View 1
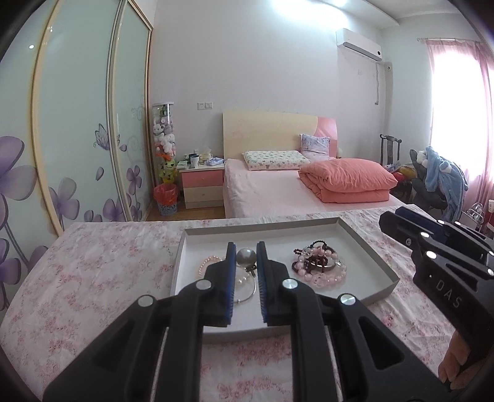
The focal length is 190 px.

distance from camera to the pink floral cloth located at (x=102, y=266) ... 26 centimeters
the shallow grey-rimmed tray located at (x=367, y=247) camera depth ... 29 centimeters
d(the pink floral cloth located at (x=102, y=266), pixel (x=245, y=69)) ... 228 centimeters
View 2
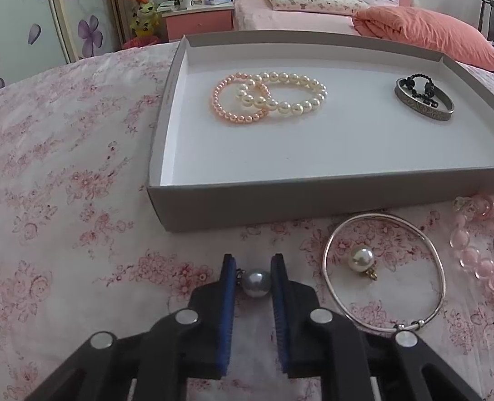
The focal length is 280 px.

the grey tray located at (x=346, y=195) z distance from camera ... 13 centimeters
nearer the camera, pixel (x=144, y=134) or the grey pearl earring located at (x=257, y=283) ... The grey pearl earring located at (x=257, y=283)
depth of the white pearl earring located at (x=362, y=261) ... 12 centimeters
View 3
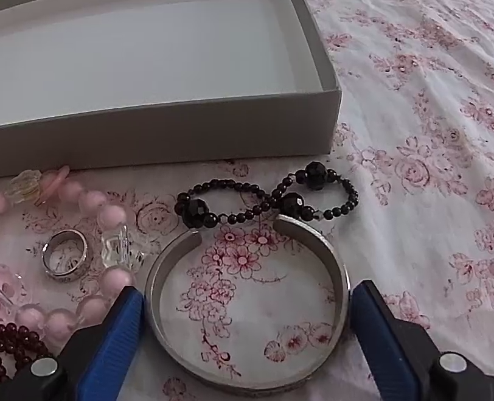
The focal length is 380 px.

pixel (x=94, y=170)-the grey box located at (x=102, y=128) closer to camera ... The grey box located at (x=102, y=128)
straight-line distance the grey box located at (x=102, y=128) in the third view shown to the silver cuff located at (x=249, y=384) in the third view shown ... 11 centimeters
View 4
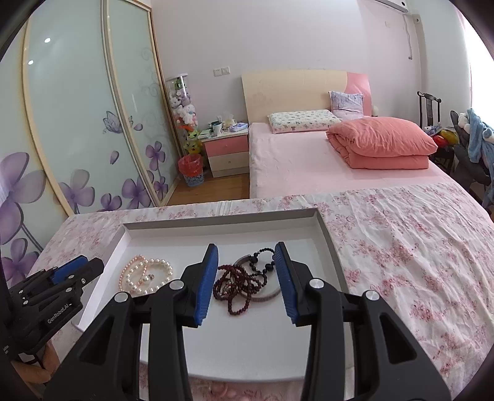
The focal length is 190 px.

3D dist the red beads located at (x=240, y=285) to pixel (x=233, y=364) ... 9 centimeters
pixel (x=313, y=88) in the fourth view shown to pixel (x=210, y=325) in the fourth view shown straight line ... 216 centimeters
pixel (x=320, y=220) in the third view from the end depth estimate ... 15 centimeters
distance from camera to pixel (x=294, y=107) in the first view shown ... 208 centimeters
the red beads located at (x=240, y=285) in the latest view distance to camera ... 19 centimeters
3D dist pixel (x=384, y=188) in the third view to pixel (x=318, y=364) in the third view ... 8 centimeters
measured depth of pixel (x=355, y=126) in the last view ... 95 centimeters
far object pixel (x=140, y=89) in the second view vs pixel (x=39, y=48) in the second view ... Pixel (x=39, y=48) in the second view
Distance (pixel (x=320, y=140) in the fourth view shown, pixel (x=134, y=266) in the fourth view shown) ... 145 centimeters
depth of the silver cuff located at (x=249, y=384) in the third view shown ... 10 centimeters
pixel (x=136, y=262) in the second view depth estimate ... 13 centimeters
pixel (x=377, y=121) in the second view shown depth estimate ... 20 centimeters
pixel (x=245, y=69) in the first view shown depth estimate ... 181 centimeters
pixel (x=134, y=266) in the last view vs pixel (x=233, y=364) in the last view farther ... Pixel (x=134, y=266) in the last view
